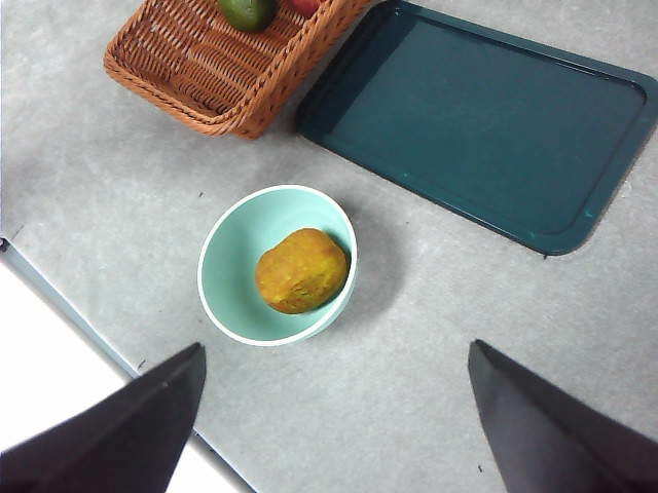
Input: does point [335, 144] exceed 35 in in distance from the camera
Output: No.
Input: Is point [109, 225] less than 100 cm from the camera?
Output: Yes.
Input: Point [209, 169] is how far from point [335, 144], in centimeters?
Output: Approx. 12.8 cm.
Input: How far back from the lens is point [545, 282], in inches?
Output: Approx. 12.9 in.
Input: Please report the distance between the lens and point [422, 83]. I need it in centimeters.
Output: Approx. 41.3 cm.
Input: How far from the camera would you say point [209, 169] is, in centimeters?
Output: Approx. 44.7 cm.
